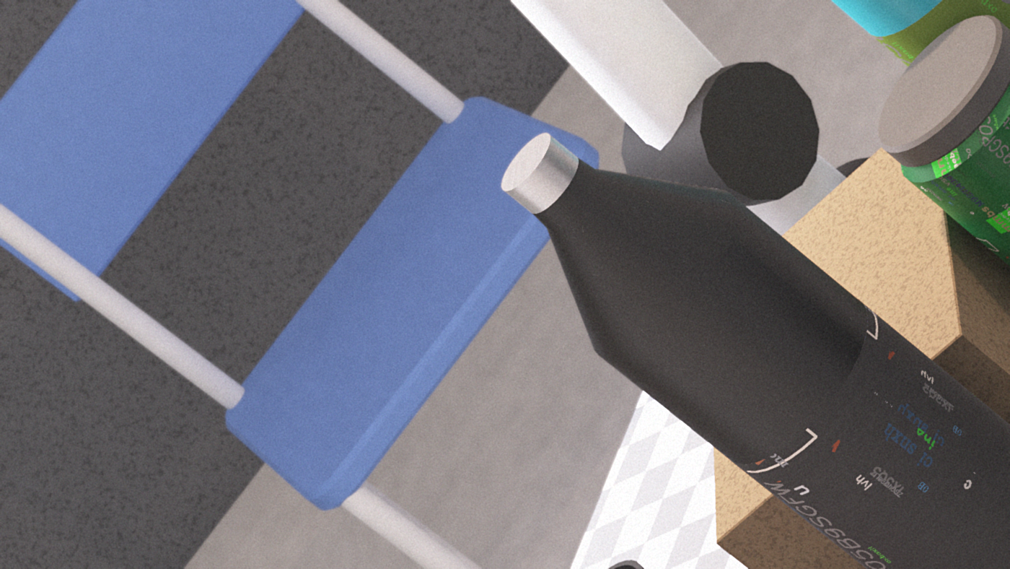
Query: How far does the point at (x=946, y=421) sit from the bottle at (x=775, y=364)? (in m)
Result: 0.09
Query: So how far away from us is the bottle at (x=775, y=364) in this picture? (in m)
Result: 1.58
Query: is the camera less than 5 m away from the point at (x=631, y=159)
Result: Yes
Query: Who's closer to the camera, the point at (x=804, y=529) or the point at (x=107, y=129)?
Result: point at (x=804, y=529)
